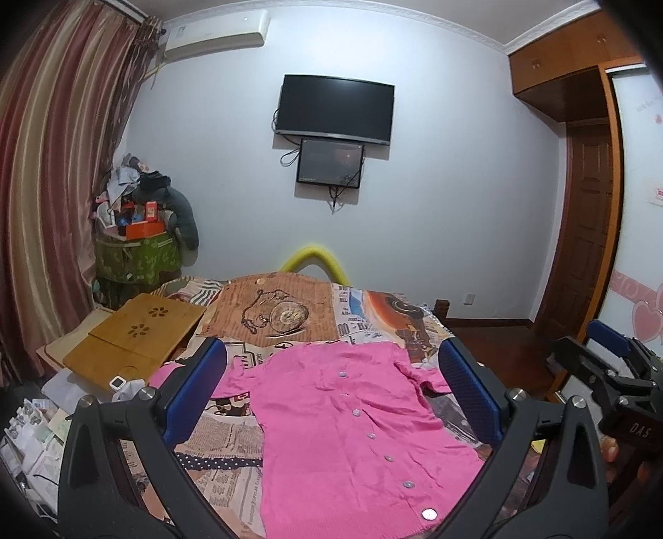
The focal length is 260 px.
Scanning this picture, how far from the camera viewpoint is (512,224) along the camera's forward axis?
1.681 m

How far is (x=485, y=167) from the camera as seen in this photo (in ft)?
5.100

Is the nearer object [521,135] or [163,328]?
[163,328]

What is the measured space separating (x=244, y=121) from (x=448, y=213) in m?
1.548

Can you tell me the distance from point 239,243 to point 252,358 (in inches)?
47.80

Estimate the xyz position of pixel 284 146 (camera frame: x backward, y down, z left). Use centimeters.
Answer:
(-150.9, -78.4, 31.4)

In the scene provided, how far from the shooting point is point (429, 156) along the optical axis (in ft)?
5.047

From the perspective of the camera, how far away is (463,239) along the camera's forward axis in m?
1.714

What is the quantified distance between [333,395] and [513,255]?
6.716ft

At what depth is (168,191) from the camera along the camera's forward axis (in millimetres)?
1346

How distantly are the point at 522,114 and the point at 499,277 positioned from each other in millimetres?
1448

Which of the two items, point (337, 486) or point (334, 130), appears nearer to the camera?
point (337, 486)

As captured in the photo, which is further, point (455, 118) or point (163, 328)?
point (455, 118)

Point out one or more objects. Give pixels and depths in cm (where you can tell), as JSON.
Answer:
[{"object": "door", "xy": [584, 231]}, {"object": "patterned bed cover", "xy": [265, 319], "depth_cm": 80.7}, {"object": "wooden lap tray", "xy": [132, 336], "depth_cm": 59.2}, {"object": "TV", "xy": [335, 110], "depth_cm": 138.2}, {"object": "pink buttoned cardigan", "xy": [343, 431], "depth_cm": 34.8}, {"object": "yellow foam arch", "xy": [314, 261], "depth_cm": 172.5}]

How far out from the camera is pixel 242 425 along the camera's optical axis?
0.351 m

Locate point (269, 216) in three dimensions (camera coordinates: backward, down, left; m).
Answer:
(-1.641, -0.337, 0.417)

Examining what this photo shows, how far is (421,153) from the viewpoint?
60.37 inches

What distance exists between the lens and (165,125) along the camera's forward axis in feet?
4.584
